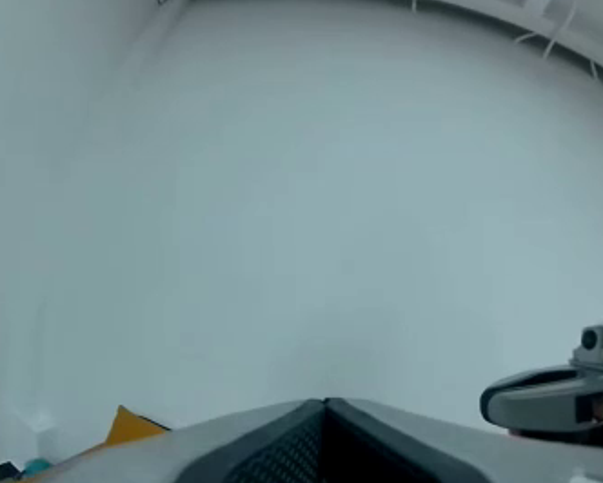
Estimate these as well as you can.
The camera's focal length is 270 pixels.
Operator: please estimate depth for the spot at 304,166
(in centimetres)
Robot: approx. 98.6 cm
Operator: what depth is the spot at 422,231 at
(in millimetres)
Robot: approx. 881 mm
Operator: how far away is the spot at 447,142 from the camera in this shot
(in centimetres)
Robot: approx. 95.8 cm
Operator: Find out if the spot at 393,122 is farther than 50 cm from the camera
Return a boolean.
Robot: true
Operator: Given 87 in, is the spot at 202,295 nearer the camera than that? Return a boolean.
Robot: true
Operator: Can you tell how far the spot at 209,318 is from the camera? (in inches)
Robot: approx. 34.5 in
